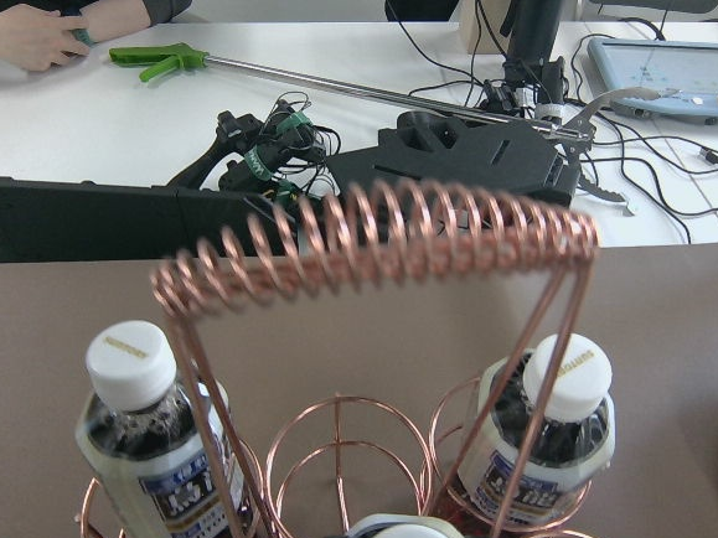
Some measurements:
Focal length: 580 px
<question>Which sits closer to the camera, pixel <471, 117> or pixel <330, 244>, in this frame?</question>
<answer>Pixel <330, 244>.</answer>
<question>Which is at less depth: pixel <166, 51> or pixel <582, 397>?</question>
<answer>Pixel <582, 397>.</answer>
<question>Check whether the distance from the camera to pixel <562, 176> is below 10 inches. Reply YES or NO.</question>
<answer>NO.</answer>
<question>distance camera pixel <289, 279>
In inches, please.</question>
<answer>Roughly 5 inches.</answer>
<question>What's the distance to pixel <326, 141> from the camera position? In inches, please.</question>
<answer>Roughly 33 inches.</answer>
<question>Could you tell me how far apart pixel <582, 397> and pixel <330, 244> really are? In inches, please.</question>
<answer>Roughly 6 inches.</answer>
